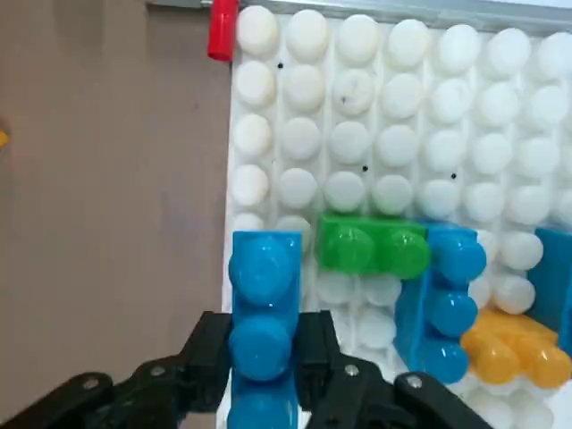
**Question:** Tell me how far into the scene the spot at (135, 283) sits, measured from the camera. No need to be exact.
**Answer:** 27cm

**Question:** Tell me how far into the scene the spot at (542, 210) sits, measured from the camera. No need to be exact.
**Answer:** 23cm

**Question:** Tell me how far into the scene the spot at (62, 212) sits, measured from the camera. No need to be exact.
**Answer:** 26cm

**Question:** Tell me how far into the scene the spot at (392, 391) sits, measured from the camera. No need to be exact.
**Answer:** 10cm

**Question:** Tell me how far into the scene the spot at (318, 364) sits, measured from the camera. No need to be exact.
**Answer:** 11cm

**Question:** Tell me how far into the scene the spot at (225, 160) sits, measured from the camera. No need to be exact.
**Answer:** 25cm

